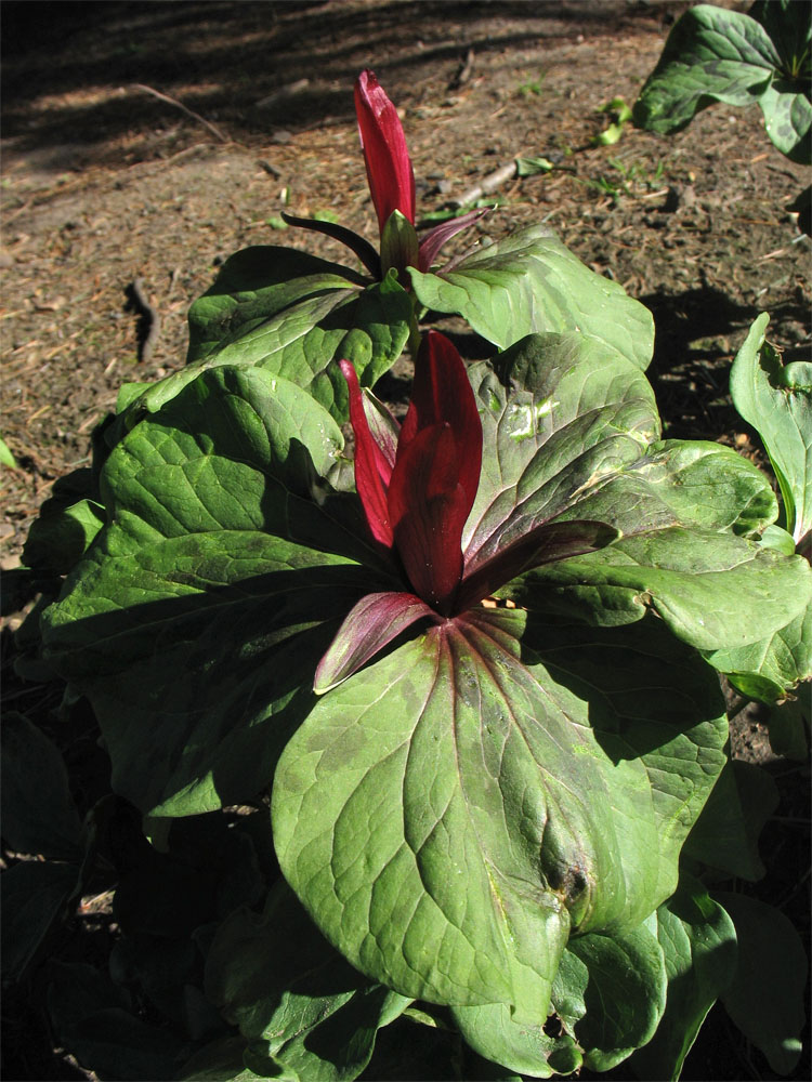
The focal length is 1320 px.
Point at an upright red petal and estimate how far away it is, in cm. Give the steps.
Position in the image: (430, 514)
Edges: (428, 427), (436, 609)
Size in pixels = sqrt((436 - 428)^2 + (609 - 427)^2) = 182 px
True size: about 5.3 cm
Distance = focal length * true size / size in pixels = 1320 * 5.3 / 182 = 38.4 cm
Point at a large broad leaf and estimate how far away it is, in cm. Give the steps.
Position in the image: (494, 802)
Edges: (302, 899), (715, 688)
Size in pixels = sqrt((715 - 302)^2 + (899 - 688)^2) = 464 px
True size: about 13.1 cm
Distance = focal length * true size / size in pixels = 1320 * 13.1 / 464 = 37.3 cm
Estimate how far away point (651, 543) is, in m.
0.382
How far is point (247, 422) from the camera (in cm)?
42.9
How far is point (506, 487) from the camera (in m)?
0.433
